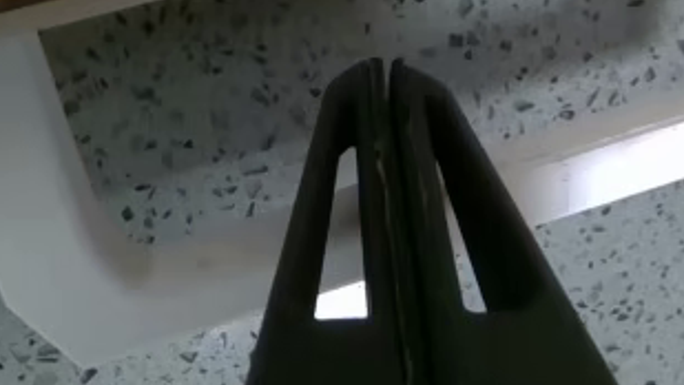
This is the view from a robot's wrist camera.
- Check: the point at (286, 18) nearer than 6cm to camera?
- no
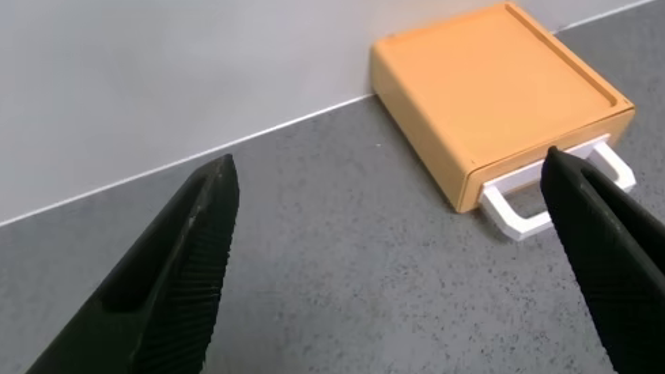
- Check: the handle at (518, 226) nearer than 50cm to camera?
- yes
